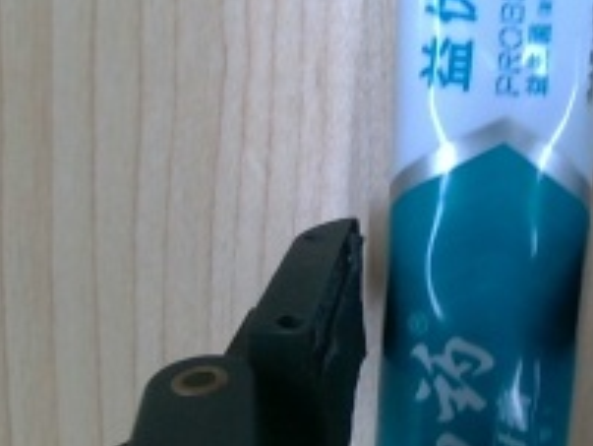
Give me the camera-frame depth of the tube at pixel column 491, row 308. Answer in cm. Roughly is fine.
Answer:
approximately 9 centimetres
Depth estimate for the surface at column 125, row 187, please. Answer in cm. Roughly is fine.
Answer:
approximately 13 centimetres
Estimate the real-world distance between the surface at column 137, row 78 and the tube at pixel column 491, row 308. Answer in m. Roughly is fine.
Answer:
approximately 0.08 metres
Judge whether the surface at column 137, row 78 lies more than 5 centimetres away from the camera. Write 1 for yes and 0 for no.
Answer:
1
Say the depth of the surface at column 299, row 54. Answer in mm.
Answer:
approximately 120 millimetres
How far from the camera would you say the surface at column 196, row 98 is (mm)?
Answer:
approximately 127 millimetres
